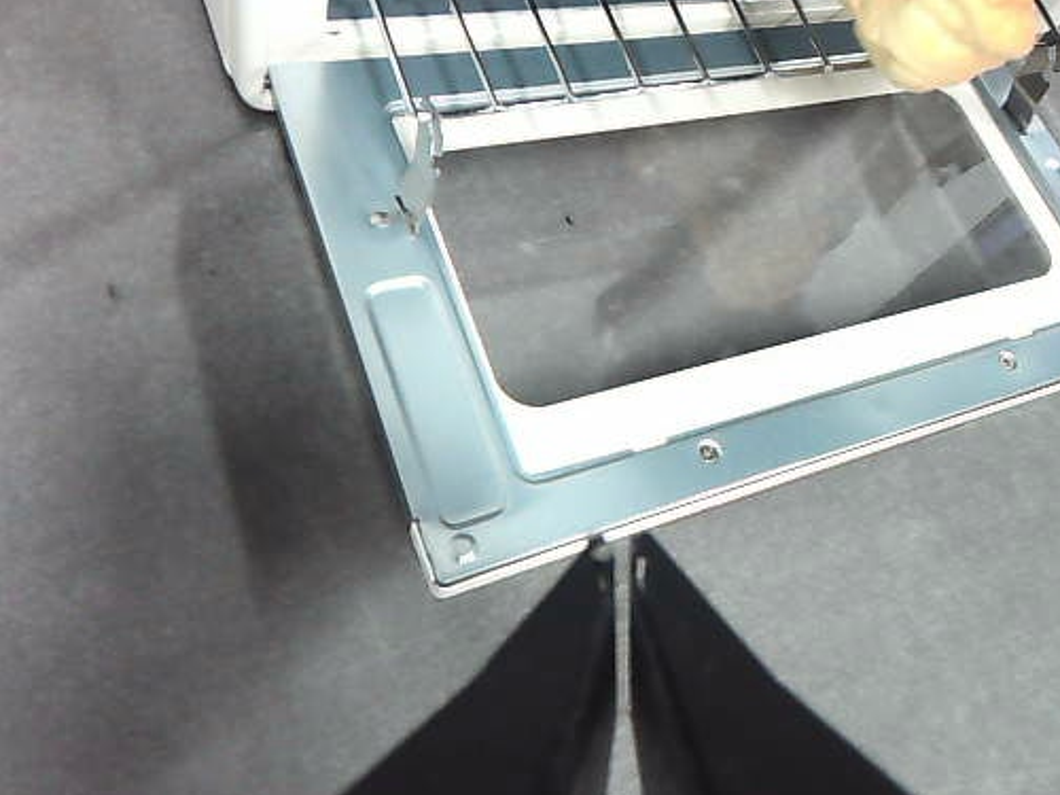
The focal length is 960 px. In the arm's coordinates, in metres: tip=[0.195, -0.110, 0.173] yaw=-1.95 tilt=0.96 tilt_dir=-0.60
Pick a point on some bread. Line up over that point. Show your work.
Bread: pixel (927, 3)
Spot straight below the gripper: (451, 735)
Error right in the image ≈ 0.106 m
Error up in the image ≈ 0.192 m
Image right, in the arm's axes = (cos(yaw), sin(yaw)) = (cos(-1.95), sin(-1.95)) = (-0.370, -0.929)
Image up, in the arm's axes = (-sin(yaw), cos(yaw)) = (0.929, -0.370)
Move = error right × image right + error up × image up = 0.106 × (-0.370, -0.929) + 0.192 × (0.929, -0.370) = (0.139, -0.170) m
New position = tip + move = (0.195, -0.110) + (0.139, -0.170) = (0.334, -0.280) m
Length of the move = √(0.139² + (-0.170)²) = 0.220 m
Lined up already (within 0.02 m)? 0.220 ≥ 0.02, so no
